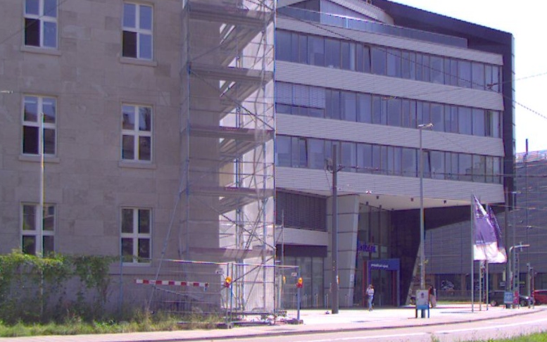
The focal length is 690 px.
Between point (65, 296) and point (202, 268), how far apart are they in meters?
6.21

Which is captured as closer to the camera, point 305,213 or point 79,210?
point 79,210

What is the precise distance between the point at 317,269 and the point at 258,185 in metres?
30.2

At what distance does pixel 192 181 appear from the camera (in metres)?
23.3

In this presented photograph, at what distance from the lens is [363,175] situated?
172 feet

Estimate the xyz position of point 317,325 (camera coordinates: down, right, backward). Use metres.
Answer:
(4.75, 1.39, -21.86)

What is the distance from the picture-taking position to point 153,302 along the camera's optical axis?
77.8 ft

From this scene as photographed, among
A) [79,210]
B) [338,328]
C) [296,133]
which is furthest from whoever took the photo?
[296,133]

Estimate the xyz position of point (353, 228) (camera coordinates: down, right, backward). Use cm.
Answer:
(422, 604, -5262)

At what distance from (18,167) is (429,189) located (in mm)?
37879

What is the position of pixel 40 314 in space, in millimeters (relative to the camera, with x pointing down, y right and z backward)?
(3811, -6477, -18836)

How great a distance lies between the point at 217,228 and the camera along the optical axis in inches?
921

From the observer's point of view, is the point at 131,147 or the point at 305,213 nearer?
the point at 131,147

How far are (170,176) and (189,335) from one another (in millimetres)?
7609

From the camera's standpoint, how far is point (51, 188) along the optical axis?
23.2 meters

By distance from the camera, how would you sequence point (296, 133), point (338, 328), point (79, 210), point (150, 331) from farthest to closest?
point (296, 133) > point (79, 210) > point (338, 328) > point (150, 331)

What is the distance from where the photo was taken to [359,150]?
52899mm

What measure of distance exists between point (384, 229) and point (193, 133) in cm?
3991

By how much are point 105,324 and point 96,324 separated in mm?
358

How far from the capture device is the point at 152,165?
80.6ft

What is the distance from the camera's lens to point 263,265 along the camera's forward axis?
23784mm

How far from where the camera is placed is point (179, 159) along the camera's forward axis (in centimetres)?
2411

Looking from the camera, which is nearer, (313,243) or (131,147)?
(131,147)
